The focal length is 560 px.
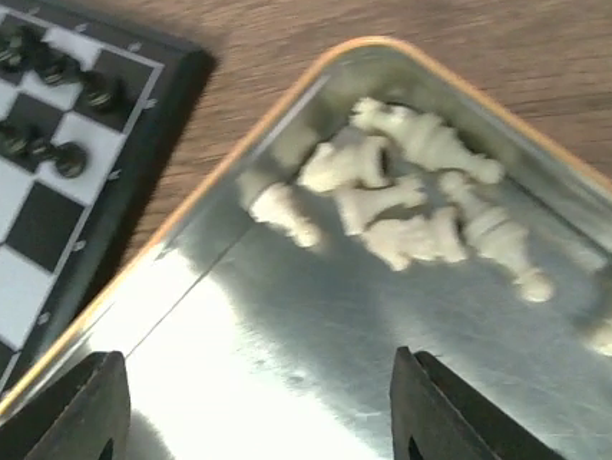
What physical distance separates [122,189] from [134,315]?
5.3 centimetres

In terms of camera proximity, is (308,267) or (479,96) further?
(308,267)

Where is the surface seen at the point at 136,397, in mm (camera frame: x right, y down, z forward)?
(-64, 64, 212)

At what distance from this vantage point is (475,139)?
0.582 feet

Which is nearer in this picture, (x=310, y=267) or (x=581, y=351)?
(x=581, y=351)

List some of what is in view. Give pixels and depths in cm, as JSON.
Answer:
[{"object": "tin", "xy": [267, 370], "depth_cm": 20.3}]

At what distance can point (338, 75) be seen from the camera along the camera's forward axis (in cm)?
17.0

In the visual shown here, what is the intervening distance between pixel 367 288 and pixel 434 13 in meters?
0.11

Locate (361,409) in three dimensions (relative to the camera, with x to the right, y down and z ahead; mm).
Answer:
(18, 59, 193)

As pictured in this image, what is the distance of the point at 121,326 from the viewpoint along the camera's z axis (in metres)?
0.19

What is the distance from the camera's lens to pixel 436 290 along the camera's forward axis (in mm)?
193

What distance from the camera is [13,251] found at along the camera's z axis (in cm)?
22.2

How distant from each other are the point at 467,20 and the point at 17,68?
7.63 inches

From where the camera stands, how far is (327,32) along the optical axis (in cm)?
22.2

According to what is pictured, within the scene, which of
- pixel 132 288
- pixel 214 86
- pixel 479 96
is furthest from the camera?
pixel 214 86

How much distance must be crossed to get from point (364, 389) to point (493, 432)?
5.02 inches

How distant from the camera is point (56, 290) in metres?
0.21

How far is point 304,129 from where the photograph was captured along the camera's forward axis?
185 mm
